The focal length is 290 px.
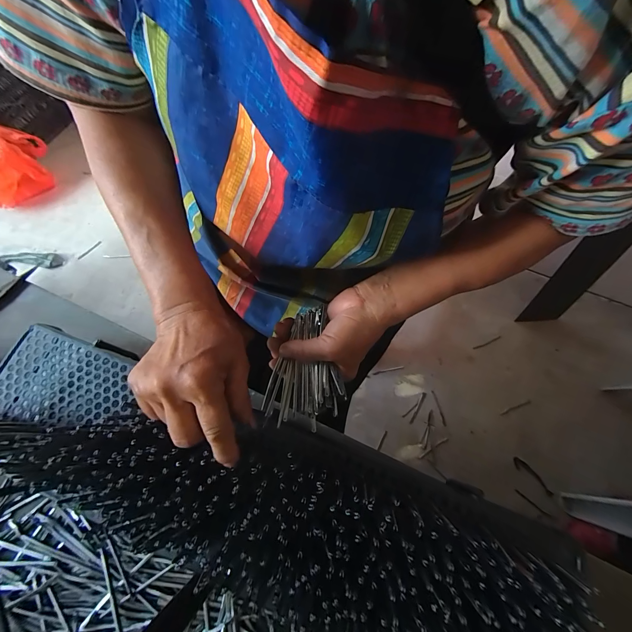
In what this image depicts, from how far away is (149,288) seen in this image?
0.259 m

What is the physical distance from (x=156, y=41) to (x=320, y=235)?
146 mm

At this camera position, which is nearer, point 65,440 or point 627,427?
point 65,440

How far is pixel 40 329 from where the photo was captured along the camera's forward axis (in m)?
0.338

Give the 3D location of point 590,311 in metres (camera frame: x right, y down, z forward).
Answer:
(0.946, -0.015, 0.994)

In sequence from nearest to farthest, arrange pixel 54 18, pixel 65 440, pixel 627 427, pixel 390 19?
pixel 390 19 < pixel 54 18 < pixel 65 440 < pixel 627 427

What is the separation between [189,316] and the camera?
0.793ft

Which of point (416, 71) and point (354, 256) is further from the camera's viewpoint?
point (354, 256)

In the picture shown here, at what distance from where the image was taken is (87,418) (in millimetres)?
305

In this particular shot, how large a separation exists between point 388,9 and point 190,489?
1.083ft

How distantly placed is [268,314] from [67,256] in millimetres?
1194

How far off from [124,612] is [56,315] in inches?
15.20

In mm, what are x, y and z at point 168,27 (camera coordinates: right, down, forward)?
(-81, -157, 157)

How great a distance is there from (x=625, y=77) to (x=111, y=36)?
304mm

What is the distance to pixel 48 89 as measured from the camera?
0.720ft

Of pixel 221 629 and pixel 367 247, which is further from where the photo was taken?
pixel 221 629

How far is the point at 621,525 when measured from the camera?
24.91 inches

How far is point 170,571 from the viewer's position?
1.008ft

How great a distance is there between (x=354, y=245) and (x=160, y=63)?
166 mm

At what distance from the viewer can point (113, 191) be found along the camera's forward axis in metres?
0.257

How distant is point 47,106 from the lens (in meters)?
1.316

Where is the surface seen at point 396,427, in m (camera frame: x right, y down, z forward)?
(0.238, 0.331, 0.854)

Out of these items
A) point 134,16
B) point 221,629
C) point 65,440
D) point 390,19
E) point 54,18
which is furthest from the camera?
point 221,629
